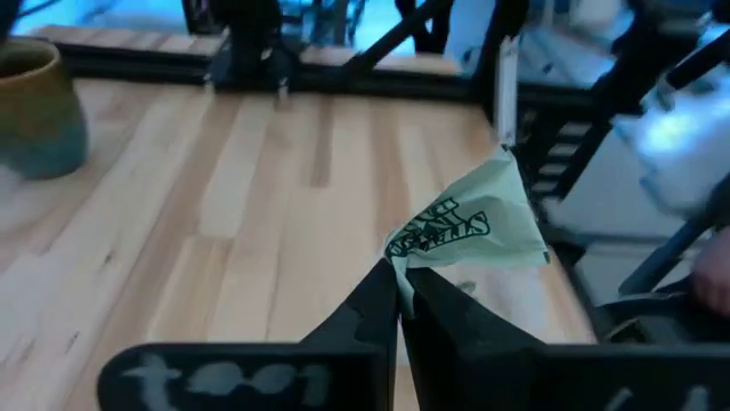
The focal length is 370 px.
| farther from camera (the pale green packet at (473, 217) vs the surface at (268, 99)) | The surface at (268, 99). |
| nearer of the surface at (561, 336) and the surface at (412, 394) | The surface at (412, 394). |
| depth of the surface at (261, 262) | 35.9 centimetres. |
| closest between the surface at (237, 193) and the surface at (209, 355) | The surface at (209, 355). |
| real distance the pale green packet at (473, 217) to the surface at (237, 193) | 38.0 centimetres. |
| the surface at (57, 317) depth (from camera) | 29.7 centimetres. |
